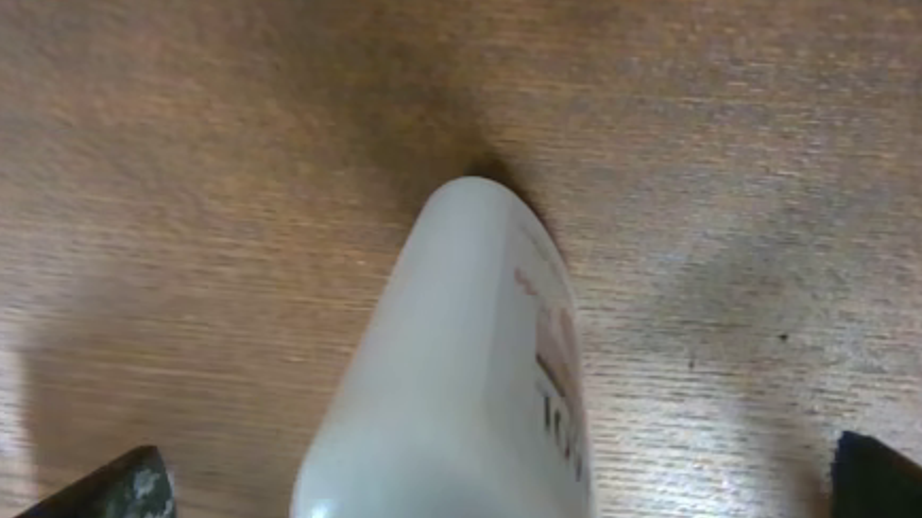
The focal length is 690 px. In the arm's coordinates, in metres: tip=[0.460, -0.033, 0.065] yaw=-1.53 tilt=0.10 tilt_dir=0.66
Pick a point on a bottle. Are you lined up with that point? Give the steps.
Bottle: at (445, 489)
Where the gripper would land: (494, 276)
Error right in the image ≈ -0.001 m
Error up in the image ≈ 0.019 m (as if seen from straight overhead; perspective puts the point's pixel below the landing spot)
Image right, in the arm's axes = (cos(yaw), sin(yaw)) = (cos(-1.53), sin(-1.53)) = (0.041, -0.999)
Image up, in the arm's axes = (-sin(yaw), cos(yaw)) = (0.999, 0.041)
Move = error right × image right + error up × image up = -0.001 × (0.041, -0.999) + 0.019 × (0.999, 0.041) = (0.019, 0.002) m
Target = tip + move = (0.460, -0.033) + (0.019, 0.002) = (0.479, -0.031) m
Distance to move = √(0.019² + 0.002²) = 0.019 m
Lined up (within 0.02 m)? 0.019 < 0.02, so yes
